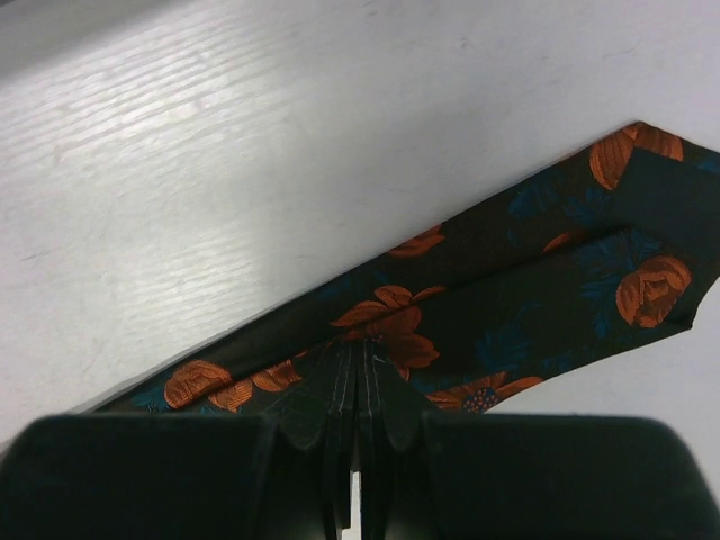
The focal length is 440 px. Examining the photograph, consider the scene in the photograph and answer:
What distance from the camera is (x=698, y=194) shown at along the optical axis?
0.451 ft

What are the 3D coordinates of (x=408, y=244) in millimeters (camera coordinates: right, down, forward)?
(16, -7, 137)

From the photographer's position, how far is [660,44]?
0.121 metres

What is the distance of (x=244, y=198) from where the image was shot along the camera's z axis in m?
0.128

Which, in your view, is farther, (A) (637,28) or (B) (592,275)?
(B) (592,275)

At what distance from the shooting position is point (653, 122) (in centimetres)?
13.1

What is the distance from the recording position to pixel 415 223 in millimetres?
137

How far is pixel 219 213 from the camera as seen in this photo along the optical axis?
0.129 metres

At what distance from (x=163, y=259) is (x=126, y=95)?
4.7 cm

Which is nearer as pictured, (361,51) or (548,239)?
(361,51)

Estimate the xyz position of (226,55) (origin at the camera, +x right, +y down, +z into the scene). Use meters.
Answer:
(-0.033, -0.054, 0.112)

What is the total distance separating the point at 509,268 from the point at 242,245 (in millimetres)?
84

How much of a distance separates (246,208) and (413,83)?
58 mm

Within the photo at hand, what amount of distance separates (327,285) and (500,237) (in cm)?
5.6

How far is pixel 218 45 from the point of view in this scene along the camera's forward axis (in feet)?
0.362

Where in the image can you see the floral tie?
(506, 281)

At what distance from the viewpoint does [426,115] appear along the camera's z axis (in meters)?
0.123

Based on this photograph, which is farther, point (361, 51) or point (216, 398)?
point (216, 398)
